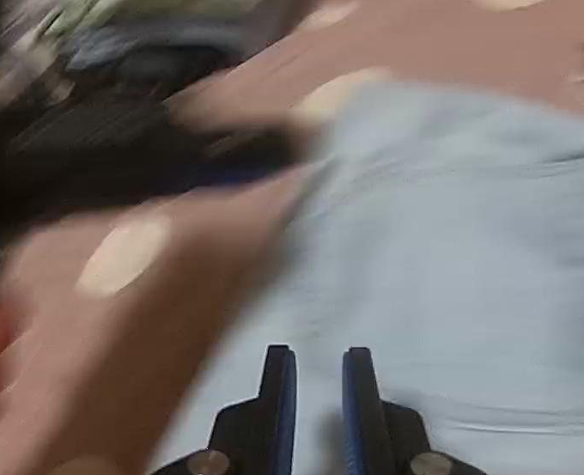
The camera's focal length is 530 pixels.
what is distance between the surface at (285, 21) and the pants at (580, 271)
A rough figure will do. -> I get 448mm.
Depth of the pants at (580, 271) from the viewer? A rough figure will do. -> Maybe 160mm.
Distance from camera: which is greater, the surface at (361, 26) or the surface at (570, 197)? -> Looks like the surface at (361, 26).
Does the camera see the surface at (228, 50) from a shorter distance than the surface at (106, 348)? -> No
